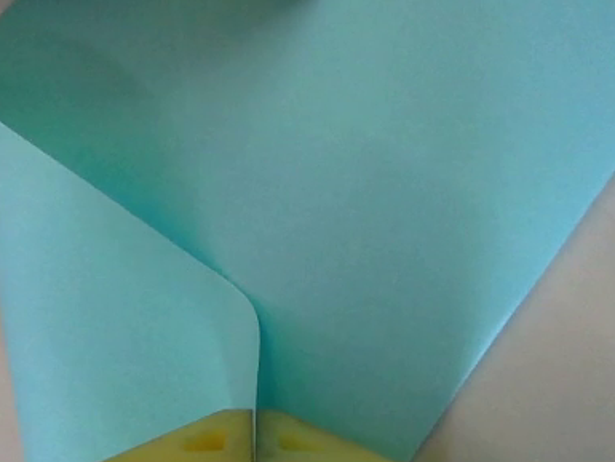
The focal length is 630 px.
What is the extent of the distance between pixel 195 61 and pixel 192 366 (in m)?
0.050

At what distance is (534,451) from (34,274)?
0.091 meters

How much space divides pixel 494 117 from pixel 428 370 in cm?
3.5

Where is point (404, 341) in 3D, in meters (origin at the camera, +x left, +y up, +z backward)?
(-0.013, -0.015, -0.089)

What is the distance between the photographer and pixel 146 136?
0.106m

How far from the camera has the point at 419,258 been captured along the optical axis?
0.088 meters

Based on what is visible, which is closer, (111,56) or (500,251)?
(500,251)

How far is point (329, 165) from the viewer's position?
9.3 centimetres

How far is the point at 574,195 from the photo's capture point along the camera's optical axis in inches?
3.15

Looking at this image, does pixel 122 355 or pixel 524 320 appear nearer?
pixel 524 320

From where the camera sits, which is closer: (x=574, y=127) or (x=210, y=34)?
(x=574, y=127)

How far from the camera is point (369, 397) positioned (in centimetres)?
9.1

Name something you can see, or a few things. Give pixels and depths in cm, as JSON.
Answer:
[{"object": "paper", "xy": [424, 154], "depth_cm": 8.8}]

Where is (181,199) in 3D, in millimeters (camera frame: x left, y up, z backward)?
(21, 5, -103)

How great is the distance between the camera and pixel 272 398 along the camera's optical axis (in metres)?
0.097

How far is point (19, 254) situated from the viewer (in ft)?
0.392

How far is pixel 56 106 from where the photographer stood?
115mm
